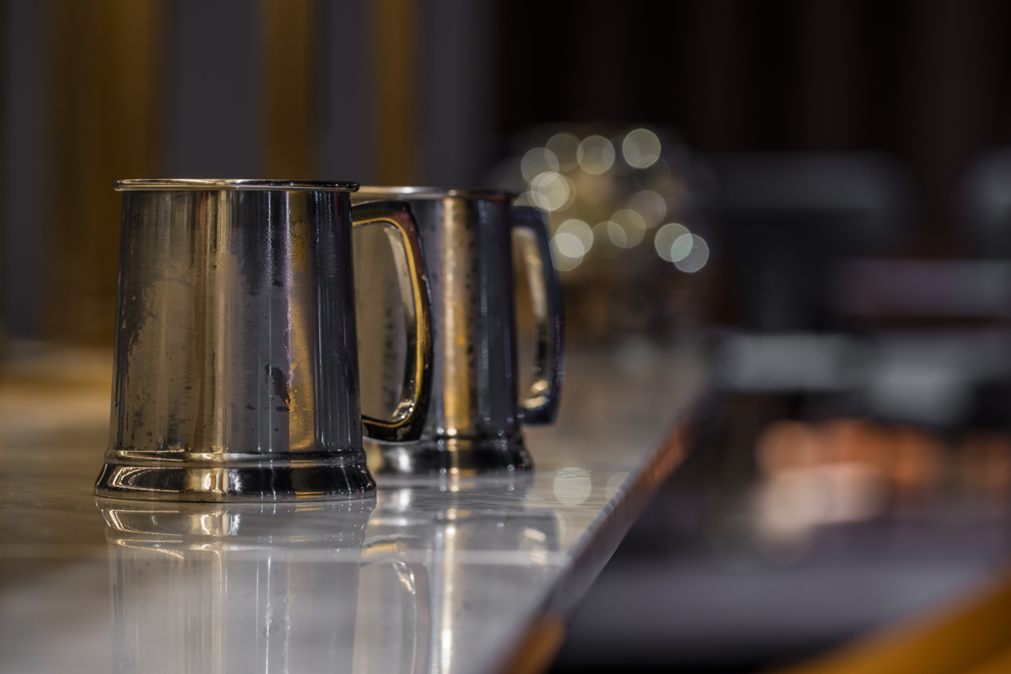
What depth would a depth sensor at the camera report for the tankard base at (x=236, y=482)? Answer in centimetres. Answer in a sentence.
The z-distance from the camera to the tankard base at (x=236, y=482) is 73.1cm.
how long the tankard handle at (x=414, y=317) in real life
Answer in centimetres. Answer in a sentence.
The true length of the tankard handle at (x=414, y=317), not its pixel size, is 9.3cm.
Guess the length of the tankard rim at (x=232, y=184). Answer in centimetres. Answer in a sentence.
From one end to the other, the tankard rim at (x=232, y=184) is roughly 8.9cm.
need width of the polished metal mug at (x=250, y=340)
Answer in centimetres. Answer in a sentence.
Side to side, the width of the polished metal mug at (x=250, y=340) is about 11.6cm.
What's the real length of the tankard base at (x=236, y=482), longest dimension? Answer in centimetres. Answer in a sentence.
The estimated length of the tankard base at (x=236, y=482) is 10.3cm.
For this image, determine the depth of the polished metal mug at (x=250, y=340). Answer in centimetres. Answer in a sentence.
The estimated depth of the polished metal mug at (x=250, y=340) from the camera is 72.1cm.
